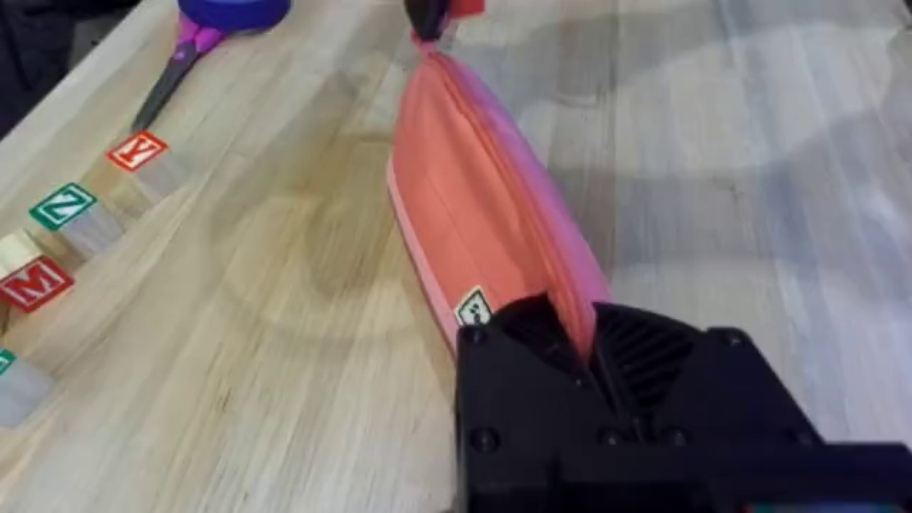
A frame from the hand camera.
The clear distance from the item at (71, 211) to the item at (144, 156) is 25 mm.
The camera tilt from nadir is 35°.
